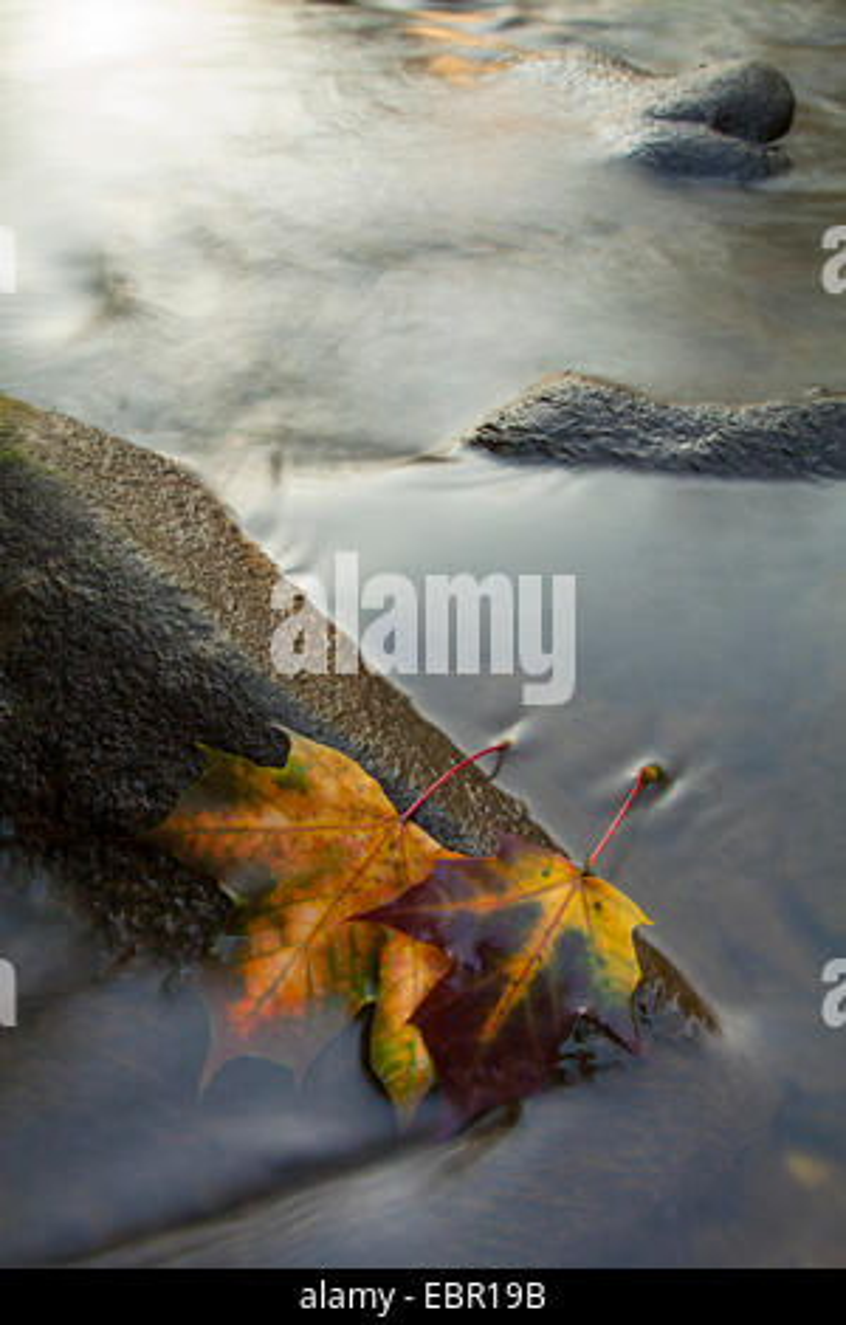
The camera sees the wet rock @ (666, 108) at a depth of 1322 millimeters.
The span of the submerged leaf @ (308, 909) from edge to edge is 128 millimeters.
In the real scene, the submerged leaf @ (308, 909) and the wet rock @ (666, 108) are separated by 1000 millimeters, point to point.
